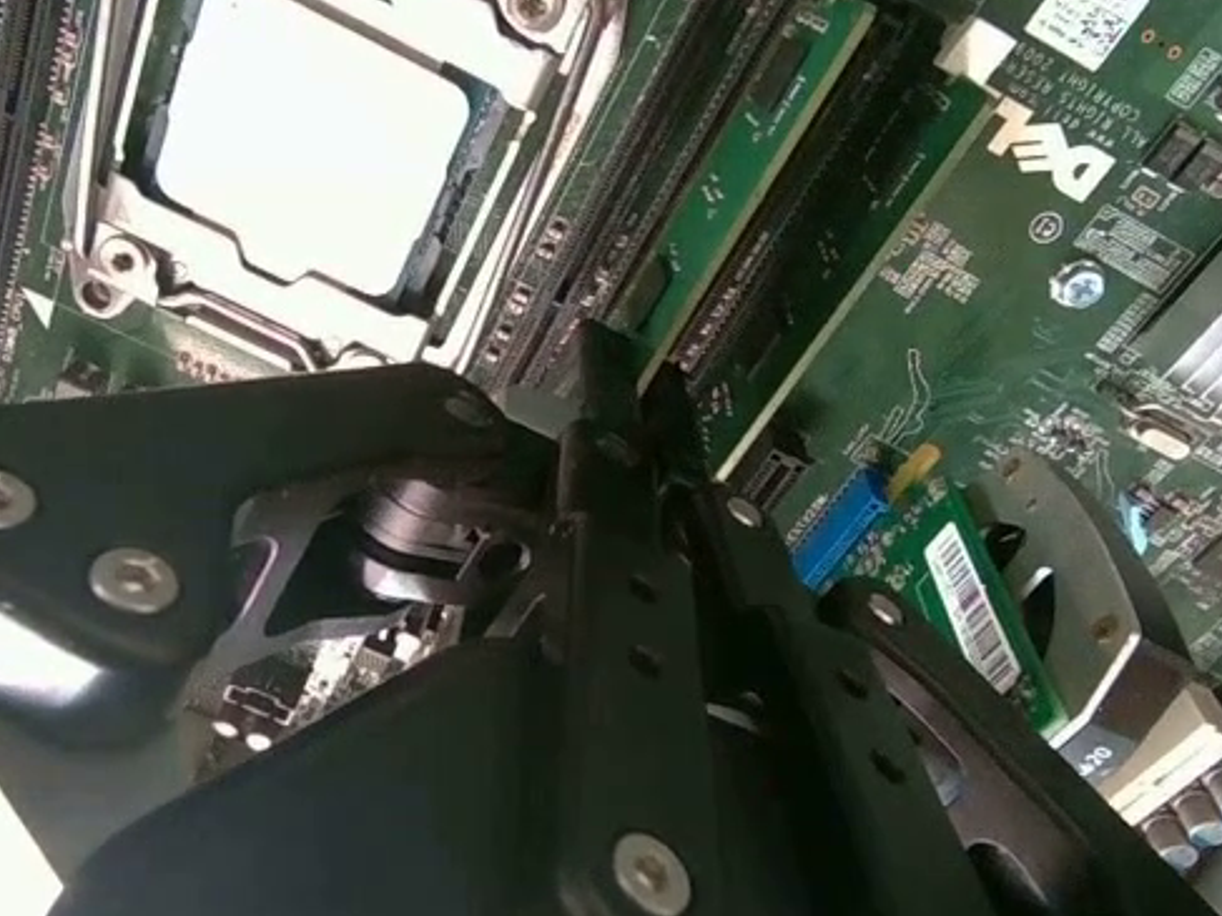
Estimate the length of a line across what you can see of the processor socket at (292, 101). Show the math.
True size ≈ 7.6 cm
Endpoints: (103, 69), (570, 149)
Size in pixels = √((570 - 103)² + (149 - 69)²) = 474 px
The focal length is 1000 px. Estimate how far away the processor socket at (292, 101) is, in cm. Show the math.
Distance from the camera = focal length × true size / size in pixels = 1000 × 7.6 / 474 = 16.0 cm
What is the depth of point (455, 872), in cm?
6.7
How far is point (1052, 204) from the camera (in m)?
0.156
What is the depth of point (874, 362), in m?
0.173
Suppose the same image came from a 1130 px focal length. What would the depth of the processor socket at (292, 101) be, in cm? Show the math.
Distance from the camera = focal length × true size / size in pixels = 1130 × 7.6 / 474 = 18.1 cm
